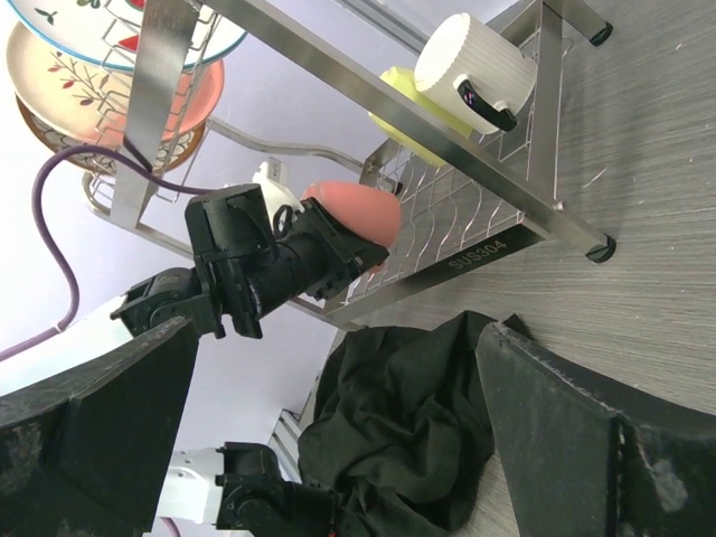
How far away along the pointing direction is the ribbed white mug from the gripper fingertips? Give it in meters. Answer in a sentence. Moving straight along its axis, the tool tip reaches the level of the ribbed white mug after 0.362 m.
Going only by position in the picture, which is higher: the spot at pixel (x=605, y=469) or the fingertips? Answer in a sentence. In the picture, the fingertips appear higher than the spot at pixel (x=605, y=469).
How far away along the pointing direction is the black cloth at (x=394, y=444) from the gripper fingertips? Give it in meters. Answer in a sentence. Moving straight along its axis, the tool tip reaches the level of the black cloth after 0.066 m.
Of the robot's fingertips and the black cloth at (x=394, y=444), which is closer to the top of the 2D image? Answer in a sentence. The robot's fingertips are nearer the top of the 2D image than the black cloth at (x=394, y=444).
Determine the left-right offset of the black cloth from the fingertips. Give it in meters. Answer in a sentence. To line the gripper up with the black cloth, it needs to move 0.044 m right.
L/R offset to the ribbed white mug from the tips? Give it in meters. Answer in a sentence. The off-center distance of the ribbed white mug from the gripper centerline is 0.128 m right.
